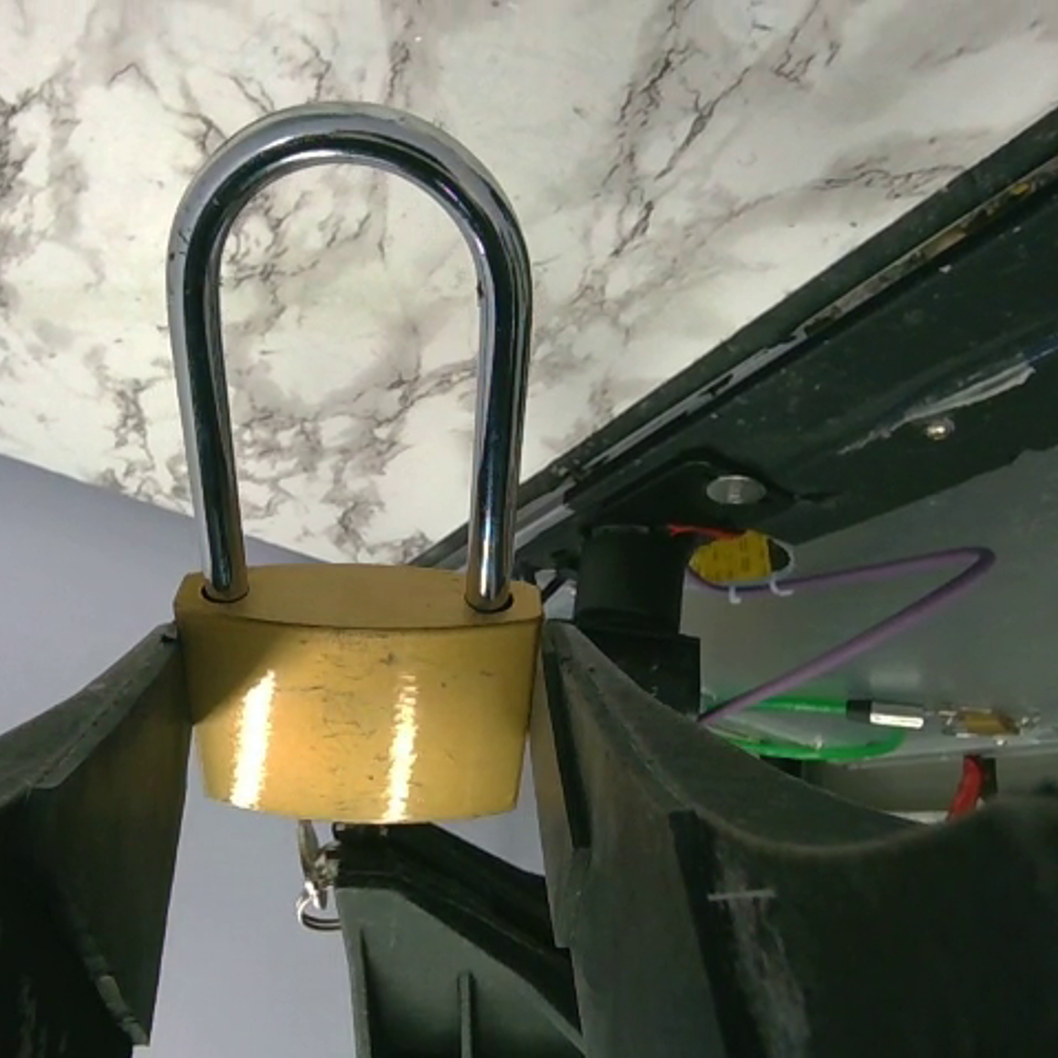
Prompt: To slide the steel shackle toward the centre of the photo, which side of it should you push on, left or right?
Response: left

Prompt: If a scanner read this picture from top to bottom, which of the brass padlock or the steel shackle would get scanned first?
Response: the steel shackle

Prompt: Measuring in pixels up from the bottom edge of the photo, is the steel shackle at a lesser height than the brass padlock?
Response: no

